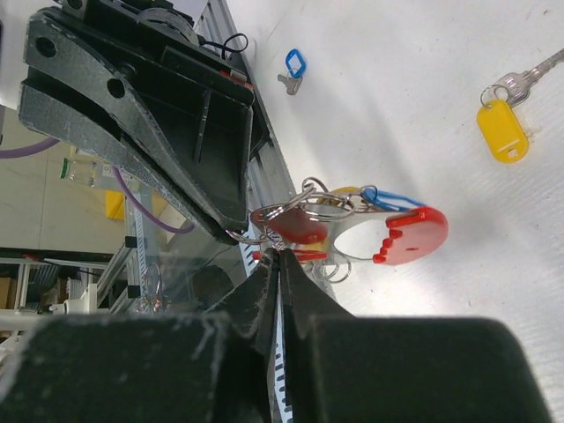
[request] to reach the blue tag at (296, 72) do the jaws go right? Return a boolean.
[reply] true
[request] Is the gap between the fingertips and the yellow tag at (508, 143) smaller than 42 cm? Return a boolean.
[reply] true
[request] How far forward is the blue tag at (296, 72), measured from the fingertips along where the gripper points? Use a full sentence.
[reply] The fingertips would draw level with the blue tag at (296, 72) after a forward move of 31.6 cm.
